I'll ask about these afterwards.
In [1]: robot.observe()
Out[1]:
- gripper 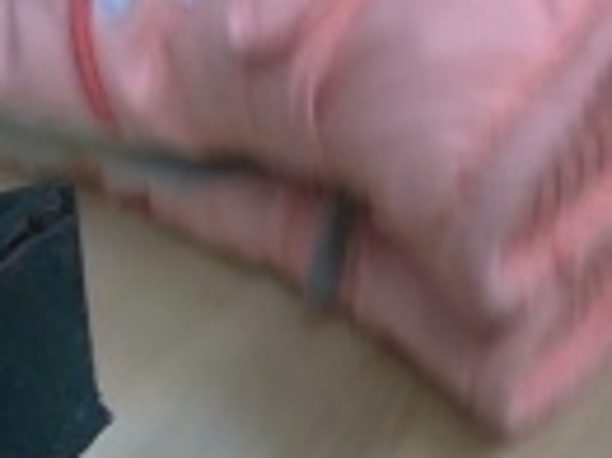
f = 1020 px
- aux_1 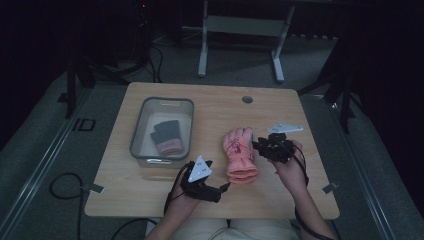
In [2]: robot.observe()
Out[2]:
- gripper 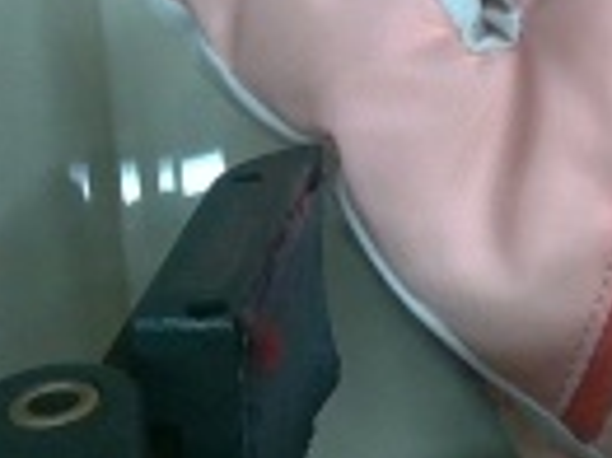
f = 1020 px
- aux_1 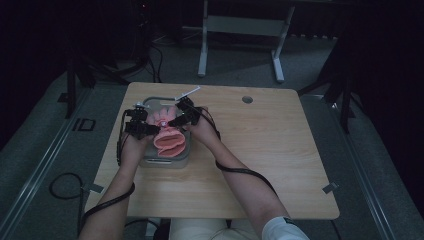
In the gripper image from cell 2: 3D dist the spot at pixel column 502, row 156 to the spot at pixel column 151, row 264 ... 3.4 inches.
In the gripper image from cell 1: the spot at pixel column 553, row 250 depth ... 7.1 inches.
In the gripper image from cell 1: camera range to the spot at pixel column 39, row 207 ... 3.6 inches.
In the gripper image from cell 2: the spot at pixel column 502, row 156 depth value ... 4.1 inches.
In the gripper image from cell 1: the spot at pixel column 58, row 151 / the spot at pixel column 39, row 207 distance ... 6.2 inches.
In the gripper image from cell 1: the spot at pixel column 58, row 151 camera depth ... 9.6 inches.
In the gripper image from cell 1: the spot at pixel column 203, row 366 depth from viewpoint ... 8.5 inches.
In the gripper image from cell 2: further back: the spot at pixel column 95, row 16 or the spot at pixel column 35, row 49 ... The spot at pixel column 95, row 16.
